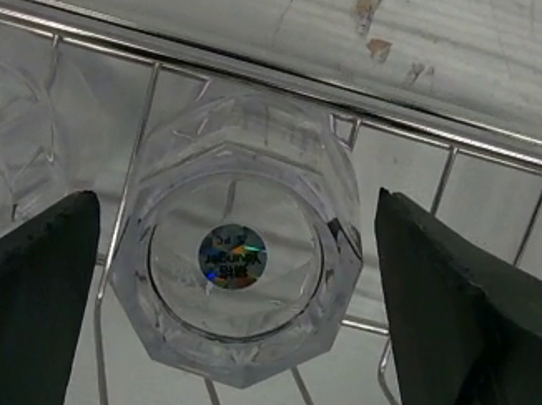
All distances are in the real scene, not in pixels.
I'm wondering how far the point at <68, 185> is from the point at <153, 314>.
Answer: 10.3cm.
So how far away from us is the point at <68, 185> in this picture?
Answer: 21.6cm.
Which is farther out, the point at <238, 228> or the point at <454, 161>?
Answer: The point at <454, 161>.
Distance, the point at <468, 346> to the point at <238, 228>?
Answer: 5.0cm.
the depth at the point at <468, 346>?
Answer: 8.6cm.
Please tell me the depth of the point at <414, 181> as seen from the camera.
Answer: 22.1cm.
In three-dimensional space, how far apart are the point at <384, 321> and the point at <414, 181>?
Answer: 5.2cm.
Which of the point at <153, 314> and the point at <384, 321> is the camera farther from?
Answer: The point at <384, 321>.
